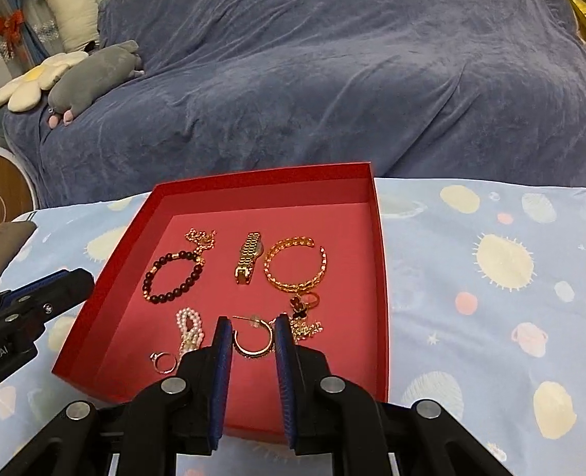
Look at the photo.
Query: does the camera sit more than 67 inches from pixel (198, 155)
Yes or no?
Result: No
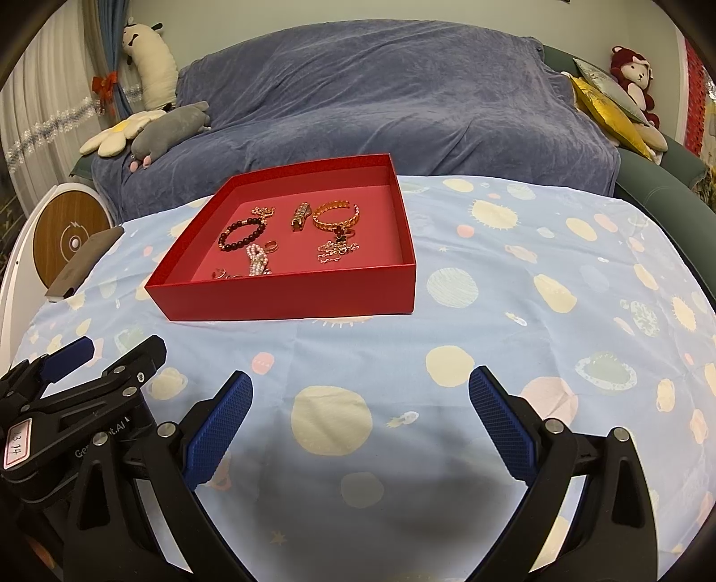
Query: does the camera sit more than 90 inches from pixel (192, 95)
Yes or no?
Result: No
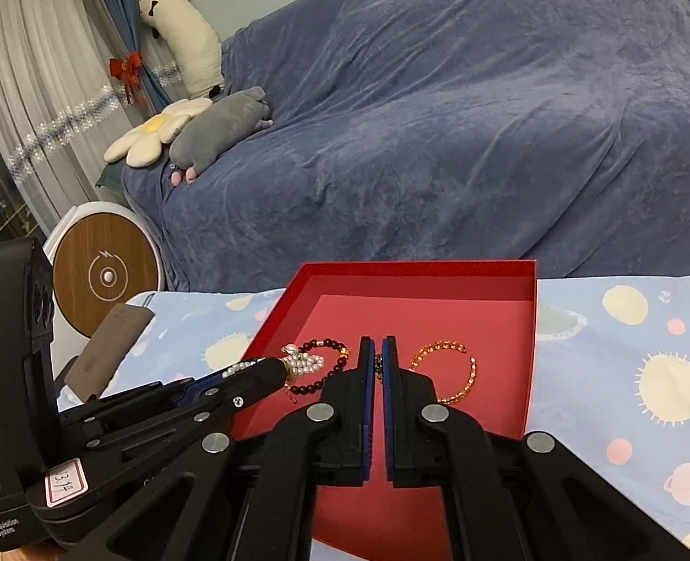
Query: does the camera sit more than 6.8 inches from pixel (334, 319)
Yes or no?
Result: Yes
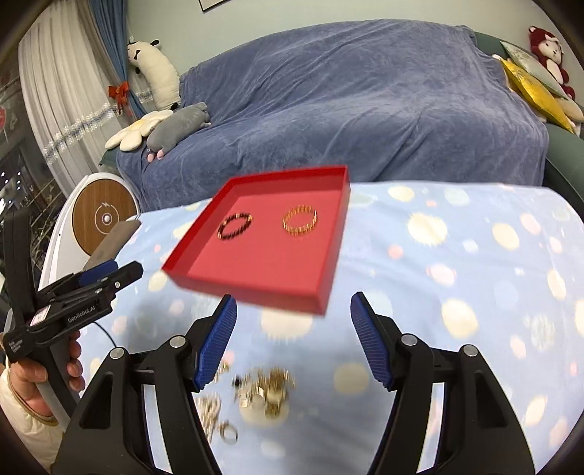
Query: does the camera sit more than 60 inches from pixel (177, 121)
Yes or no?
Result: No
